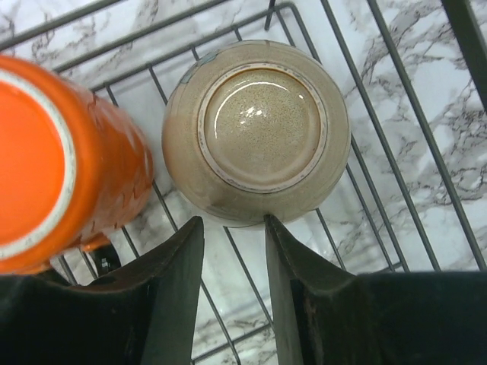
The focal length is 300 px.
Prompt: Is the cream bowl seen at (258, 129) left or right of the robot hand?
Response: right

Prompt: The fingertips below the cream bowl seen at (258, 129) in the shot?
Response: yes

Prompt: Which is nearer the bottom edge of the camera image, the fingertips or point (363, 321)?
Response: point (363, 321)

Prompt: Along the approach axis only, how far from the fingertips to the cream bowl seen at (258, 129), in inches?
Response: 1.0 in

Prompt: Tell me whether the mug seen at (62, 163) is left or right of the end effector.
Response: left

